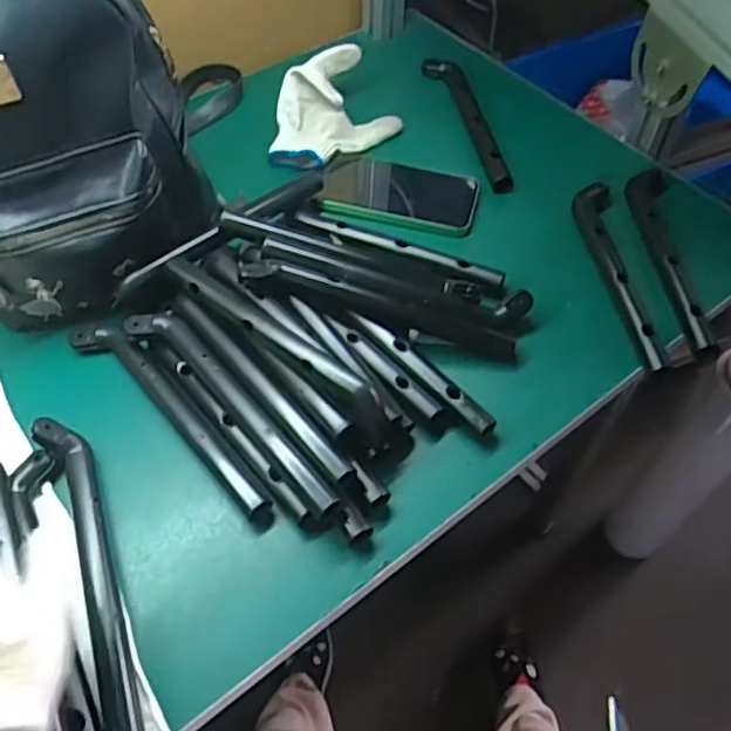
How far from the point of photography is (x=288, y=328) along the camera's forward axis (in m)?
0.566

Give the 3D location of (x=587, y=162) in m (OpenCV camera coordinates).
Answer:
(0.247, -0.226, 0.763)

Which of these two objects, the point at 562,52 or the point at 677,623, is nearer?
the point at 677,623

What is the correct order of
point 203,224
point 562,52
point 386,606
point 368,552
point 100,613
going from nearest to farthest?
1. point 100,613
2. point 368,552
3. point 203,224
4. point 386,606
5. point 562,52

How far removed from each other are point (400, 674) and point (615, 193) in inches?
33.28

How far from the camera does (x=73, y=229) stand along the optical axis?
1.778 ft

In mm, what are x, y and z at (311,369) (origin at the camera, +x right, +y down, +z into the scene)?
(-42, 3, 527)

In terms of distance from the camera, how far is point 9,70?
45.4 cm

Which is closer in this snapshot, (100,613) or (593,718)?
(100,613)

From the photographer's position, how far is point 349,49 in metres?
0.791

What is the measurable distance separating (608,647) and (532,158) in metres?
0.984

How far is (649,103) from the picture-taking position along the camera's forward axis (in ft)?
2.607

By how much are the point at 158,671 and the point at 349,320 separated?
312 millimetres

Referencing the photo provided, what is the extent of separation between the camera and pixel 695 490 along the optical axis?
112.2cm

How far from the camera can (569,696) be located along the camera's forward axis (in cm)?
133.3

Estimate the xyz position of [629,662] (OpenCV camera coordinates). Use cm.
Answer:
(49.9, 56.1, 129.4)

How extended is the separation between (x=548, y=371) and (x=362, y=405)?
188 mm

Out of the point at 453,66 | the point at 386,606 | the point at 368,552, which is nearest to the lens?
the point at 368,552

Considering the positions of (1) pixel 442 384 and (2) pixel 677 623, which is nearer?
(1) pixel 442 384

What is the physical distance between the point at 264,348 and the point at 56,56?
0.825ft

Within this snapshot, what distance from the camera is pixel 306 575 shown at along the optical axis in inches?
19.81

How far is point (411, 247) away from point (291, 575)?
1.083 feet

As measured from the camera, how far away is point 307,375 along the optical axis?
1.737 ft
